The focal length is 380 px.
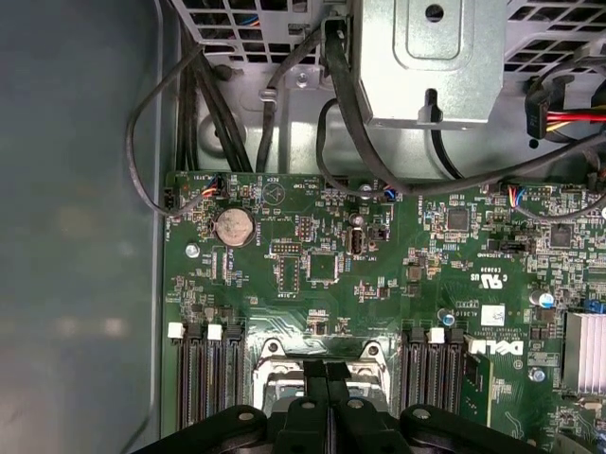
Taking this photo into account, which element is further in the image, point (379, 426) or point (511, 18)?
point (511, 18)

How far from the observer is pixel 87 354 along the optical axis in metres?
0.142

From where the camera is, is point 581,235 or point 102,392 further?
point 581,235

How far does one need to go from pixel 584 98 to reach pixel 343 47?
6.66 inches

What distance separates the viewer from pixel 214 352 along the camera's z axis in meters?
0.205

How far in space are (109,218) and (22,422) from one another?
0.077 m

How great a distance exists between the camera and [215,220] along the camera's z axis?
20.2 centimetres

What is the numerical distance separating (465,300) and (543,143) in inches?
4.11

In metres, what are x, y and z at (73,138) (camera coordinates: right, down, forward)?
(-0.080, -0.032, 0.129)

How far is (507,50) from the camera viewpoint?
0.605ft

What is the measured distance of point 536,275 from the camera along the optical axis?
20.7 cm

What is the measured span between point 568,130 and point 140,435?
0.283 m

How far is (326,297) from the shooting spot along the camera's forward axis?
8.21 inches

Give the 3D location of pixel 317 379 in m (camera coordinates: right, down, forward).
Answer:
(0.005, 0.055, 0.139)

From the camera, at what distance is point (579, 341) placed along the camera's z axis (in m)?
0.196

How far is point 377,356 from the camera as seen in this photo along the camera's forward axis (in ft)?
0.681

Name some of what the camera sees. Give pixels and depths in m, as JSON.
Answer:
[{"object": "green motherboard", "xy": [380, 284], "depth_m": 0.208}, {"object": "metal bracket", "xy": [432, 57], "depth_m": 0.124}]
